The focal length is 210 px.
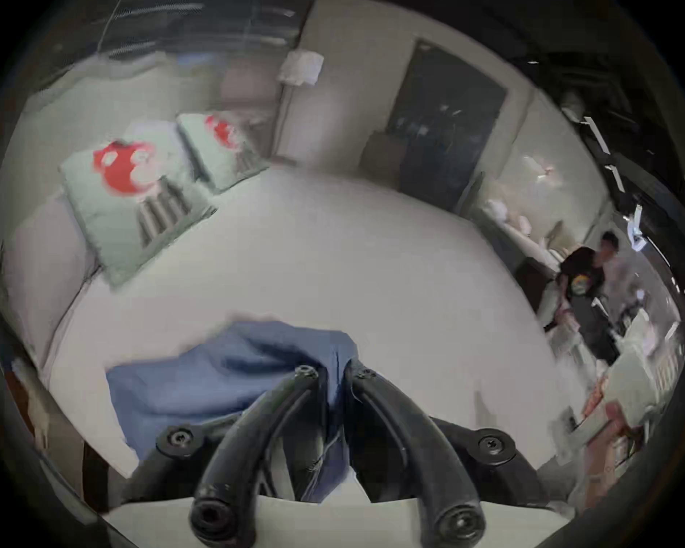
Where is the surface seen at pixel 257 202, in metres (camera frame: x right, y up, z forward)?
(-0.322, 0.273, 0.711)

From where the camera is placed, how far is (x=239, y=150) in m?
0.760

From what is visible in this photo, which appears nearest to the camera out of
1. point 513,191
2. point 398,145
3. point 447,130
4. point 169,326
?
point 169,326

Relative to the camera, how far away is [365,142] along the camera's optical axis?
2.287 metres

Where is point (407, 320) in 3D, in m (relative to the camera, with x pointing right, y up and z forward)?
(0.161, -0.114, 0.485)

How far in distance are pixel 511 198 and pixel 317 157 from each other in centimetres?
295.1

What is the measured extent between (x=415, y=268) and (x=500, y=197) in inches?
114.02

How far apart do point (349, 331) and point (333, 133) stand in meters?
2.628

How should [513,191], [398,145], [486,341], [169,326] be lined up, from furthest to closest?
[513,191] → [398,145] → [486,341] → [169,326]

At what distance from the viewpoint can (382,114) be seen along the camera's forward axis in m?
2.039

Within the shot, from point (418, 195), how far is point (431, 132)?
0.954m

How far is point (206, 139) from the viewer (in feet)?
1.959

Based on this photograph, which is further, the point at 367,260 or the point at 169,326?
the point at 367,260

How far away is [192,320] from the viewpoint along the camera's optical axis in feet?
1.066

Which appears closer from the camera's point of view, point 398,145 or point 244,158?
point 244,158

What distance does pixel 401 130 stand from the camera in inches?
85.15

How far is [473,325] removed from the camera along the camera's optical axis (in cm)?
54.1

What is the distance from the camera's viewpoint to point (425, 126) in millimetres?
2089

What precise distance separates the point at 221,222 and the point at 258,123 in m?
1.864

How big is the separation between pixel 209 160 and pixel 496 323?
1.240m

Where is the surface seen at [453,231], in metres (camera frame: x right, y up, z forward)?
(0.672, 0.258, 1.123)

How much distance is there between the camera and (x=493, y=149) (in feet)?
6.866

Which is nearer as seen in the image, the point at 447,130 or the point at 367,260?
the point at 367,260
